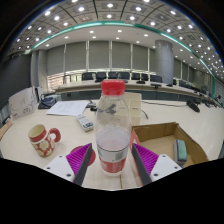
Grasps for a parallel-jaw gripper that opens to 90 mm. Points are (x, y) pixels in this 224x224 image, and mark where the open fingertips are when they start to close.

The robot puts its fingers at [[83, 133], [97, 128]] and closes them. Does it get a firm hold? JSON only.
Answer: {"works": false, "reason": "slips"}

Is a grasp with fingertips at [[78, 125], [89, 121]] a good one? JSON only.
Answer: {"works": true}

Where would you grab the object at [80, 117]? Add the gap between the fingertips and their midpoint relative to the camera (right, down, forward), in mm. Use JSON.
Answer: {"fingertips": [[76, 124], [89, 119]], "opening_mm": 76, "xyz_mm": [-145, 52, 412]}

